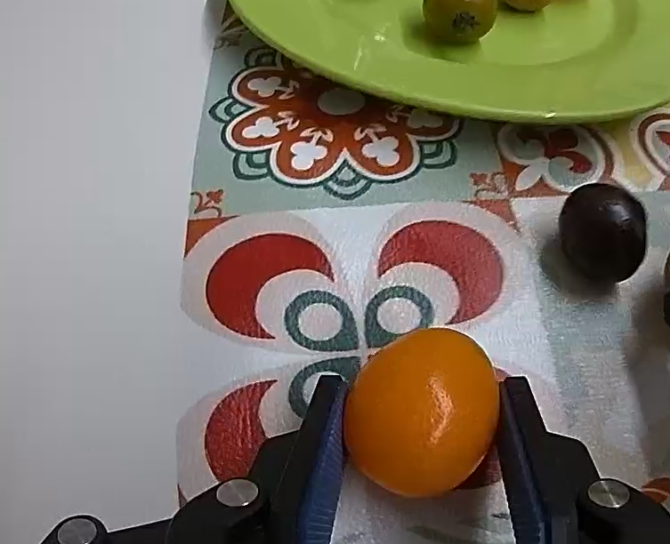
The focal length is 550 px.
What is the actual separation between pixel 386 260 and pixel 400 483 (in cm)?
6.8

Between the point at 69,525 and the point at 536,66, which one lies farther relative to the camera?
the point at 536,66

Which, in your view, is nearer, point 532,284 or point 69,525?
point 69,525

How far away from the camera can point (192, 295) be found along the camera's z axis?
0.492ft

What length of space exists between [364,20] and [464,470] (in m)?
0.17

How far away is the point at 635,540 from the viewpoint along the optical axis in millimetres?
60

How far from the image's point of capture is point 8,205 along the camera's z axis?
0.554 feet

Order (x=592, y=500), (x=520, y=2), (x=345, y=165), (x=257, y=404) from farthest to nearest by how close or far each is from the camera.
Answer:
1. (x=520, y=2)
2. (x=345, y=165)
3. (x=257, y=404)
4. (x=592, y=500)

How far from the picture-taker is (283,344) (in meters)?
0.14

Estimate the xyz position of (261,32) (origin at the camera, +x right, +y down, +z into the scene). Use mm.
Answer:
(-27, -81, 173)

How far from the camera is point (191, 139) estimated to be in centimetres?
17.8

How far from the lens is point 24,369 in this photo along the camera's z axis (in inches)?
5.53

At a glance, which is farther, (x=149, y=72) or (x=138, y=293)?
(x=149, y=72)

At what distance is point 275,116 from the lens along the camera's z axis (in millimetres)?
182

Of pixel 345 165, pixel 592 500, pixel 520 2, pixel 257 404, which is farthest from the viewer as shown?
pixel 520 2

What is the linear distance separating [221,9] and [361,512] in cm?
20.2

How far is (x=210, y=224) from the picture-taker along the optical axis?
16.1 centimetres

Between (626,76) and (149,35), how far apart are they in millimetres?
192

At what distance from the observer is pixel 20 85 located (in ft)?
0.66

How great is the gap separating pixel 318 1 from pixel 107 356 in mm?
152

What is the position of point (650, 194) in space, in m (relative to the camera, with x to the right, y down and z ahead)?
(0.106, -0.026, 0.162)

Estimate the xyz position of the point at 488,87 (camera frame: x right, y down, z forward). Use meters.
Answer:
(0.048, -0.059, 0.162)

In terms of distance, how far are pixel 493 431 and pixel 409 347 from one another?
1.00 inches
